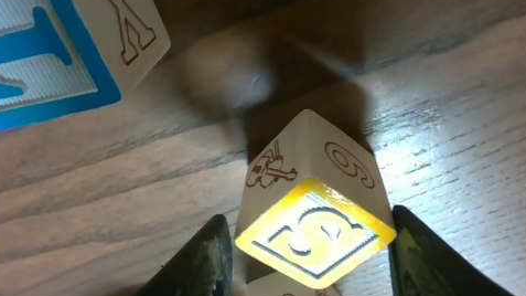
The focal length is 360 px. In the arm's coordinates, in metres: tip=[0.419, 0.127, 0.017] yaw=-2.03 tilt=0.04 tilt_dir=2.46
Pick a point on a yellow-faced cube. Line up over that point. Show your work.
Yellow-faced cube: pixel (310, 229)
Going straight down, the gripper lands at: (300, 242)
Gap right in the picture ≈ 0.002 m
Gap up in the picture ≈ 0.009 m
Picture right, in the arm's axes = (cos(yaw), sin(yaw)) = (cos(-2.03), sin(-2.03)) = (-0.443, -0.896)
Picture up, in the arm's axes = (-sin(yaw), cos(yaw)) = (0.896, -0.443)
Move = gap right * picture right + gap up * picture up = 0.002 * (-0.443, -0.896) + 0.009 * (0.896, -0.443) = (0.007, -0.006) m
New position = tip + move = (0.419, 0.127) + (0.007, -0.006) = (0.426, 0.121) m
Distance to move = sqrt(0.007^2 + (-0.006)^2) = 0.009 m
Lined up already (within 0.02 m)? 0.009 < 0.02, so yes
